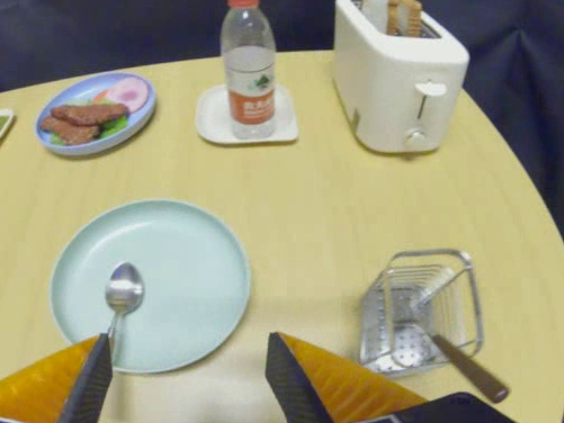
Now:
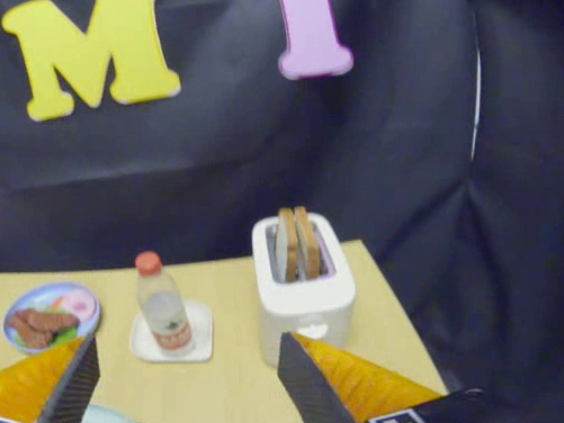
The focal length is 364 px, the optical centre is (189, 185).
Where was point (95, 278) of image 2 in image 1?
[144, 69]
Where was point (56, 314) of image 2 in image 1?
[102, 105]
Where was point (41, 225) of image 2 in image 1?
[76, 34]
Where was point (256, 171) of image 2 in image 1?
out of view
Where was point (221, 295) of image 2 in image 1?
[295, 82]
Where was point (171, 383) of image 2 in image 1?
[255, 171]
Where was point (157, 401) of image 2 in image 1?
[239, 191]
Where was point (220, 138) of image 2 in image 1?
out of view
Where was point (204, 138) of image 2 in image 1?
out of view
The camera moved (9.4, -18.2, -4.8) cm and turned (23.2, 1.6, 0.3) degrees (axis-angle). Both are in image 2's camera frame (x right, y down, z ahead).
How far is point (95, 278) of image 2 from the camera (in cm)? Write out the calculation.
Match in image 1: (144, 69)
Lens distortion: too large to triangulate
Depth by eye ≈ 74.4 cm
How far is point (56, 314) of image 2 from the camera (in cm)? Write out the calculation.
Match in image 1: (102, 105)
Lens distortion: too large to triangulate
Depth by eye ≈ 59.9 cm
